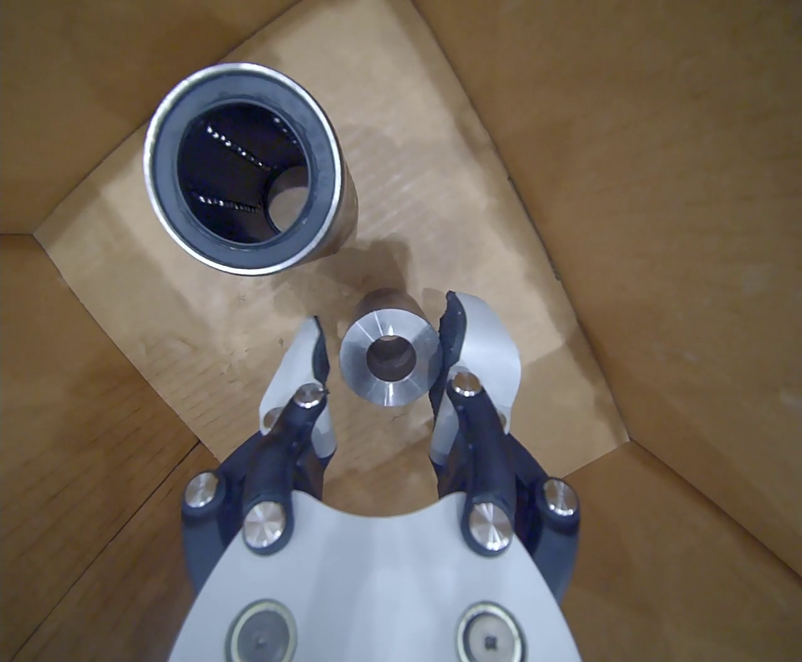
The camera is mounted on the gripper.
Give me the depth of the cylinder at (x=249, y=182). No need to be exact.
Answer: 12 cm
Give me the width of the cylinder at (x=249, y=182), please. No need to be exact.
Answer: 5 cm
